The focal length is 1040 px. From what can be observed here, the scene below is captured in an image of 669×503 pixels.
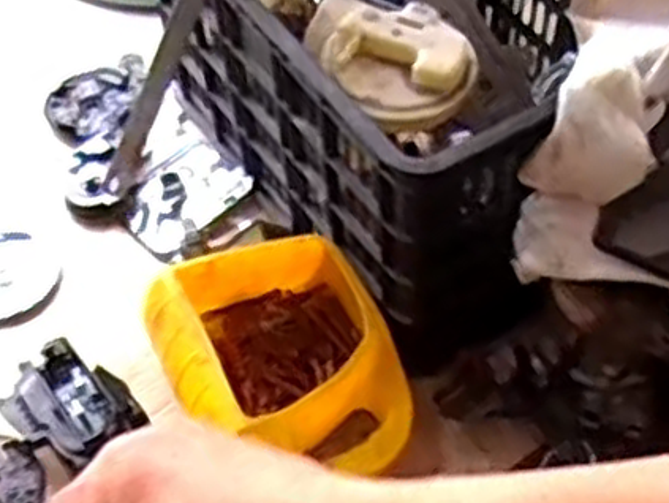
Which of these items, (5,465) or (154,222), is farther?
(154,222)

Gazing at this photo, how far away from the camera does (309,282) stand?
3.099ft

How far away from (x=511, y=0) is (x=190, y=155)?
0.37 metres

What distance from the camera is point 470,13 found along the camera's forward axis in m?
0.91

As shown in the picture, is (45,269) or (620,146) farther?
(45,269)

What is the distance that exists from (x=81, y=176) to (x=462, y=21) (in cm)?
41.9

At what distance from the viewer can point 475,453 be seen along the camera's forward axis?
2.934 feet

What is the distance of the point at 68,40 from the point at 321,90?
1.883 feet

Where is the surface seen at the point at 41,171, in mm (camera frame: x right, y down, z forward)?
(-303, -82, 1095)

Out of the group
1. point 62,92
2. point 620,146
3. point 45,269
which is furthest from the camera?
point 62,92

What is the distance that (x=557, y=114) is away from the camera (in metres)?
0.74

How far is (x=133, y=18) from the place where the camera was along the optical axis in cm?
125.5

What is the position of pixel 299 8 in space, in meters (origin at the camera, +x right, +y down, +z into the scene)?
(-0.036, -0.255, 1.109)

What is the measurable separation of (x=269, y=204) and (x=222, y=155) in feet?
0.29

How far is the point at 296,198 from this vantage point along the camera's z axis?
962mm

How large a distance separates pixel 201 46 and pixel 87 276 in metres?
0.24

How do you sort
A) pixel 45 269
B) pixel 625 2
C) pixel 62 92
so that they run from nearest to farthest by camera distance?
pixel 625 2 → pixel 45 269 → pixel 62 92

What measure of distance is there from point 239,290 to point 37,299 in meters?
0.23

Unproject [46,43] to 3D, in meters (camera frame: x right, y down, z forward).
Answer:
(-0.336, -0.243, 1.243)

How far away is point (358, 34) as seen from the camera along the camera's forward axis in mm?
825

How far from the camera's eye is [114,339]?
0.96m

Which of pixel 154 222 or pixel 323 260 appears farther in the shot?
pixel 154 222

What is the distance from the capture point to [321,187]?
0.90 metres
